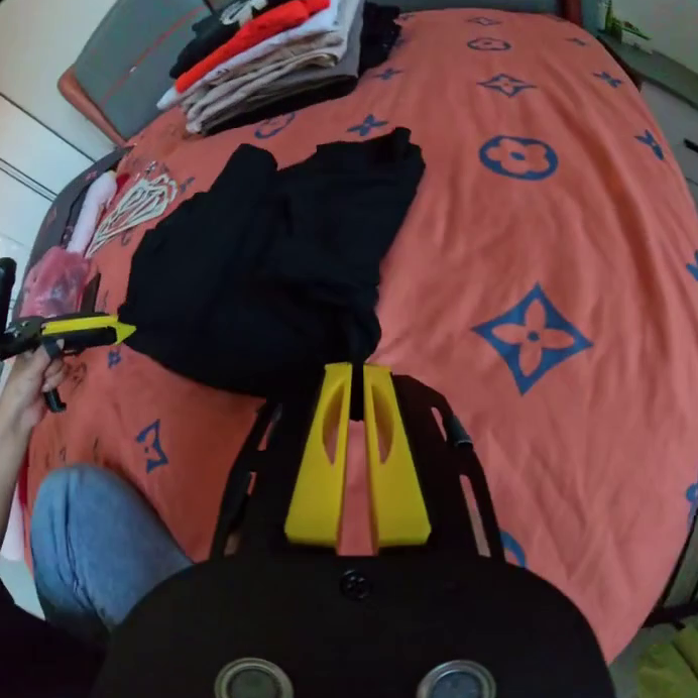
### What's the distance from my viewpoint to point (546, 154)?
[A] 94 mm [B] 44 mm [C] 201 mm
C

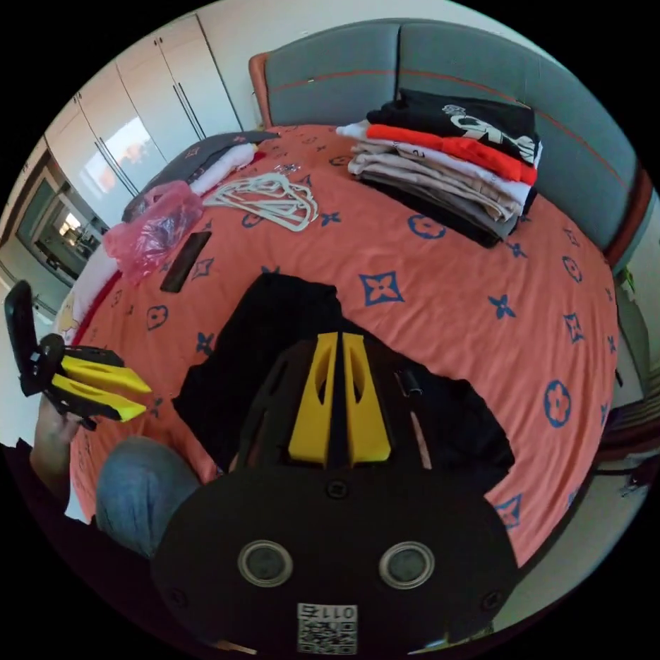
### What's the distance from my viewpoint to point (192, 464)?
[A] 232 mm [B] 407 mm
A

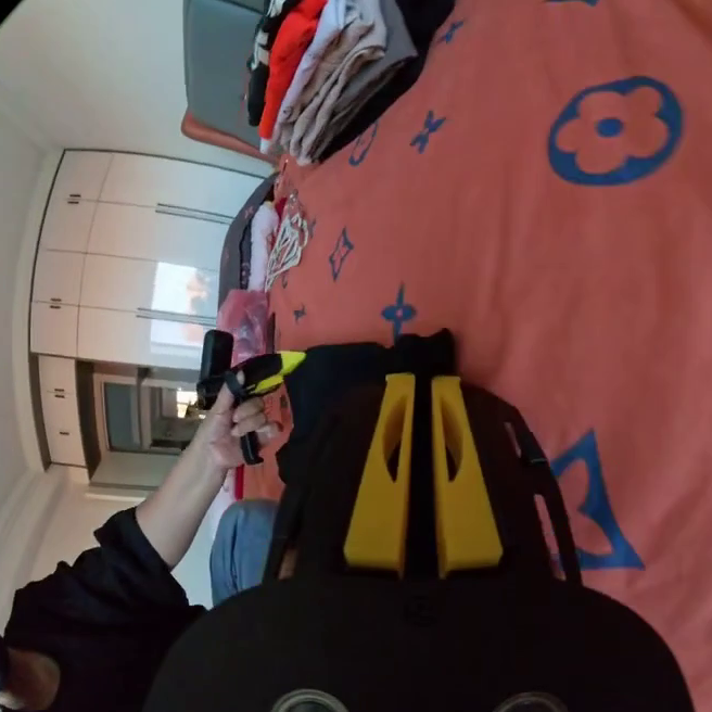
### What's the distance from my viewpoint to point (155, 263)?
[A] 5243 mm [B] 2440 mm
B

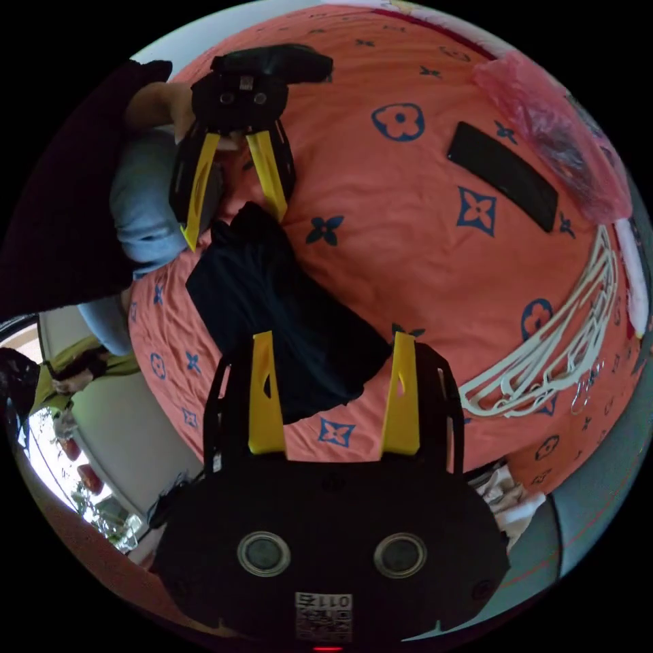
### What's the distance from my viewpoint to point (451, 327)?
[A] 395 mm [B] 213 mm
B

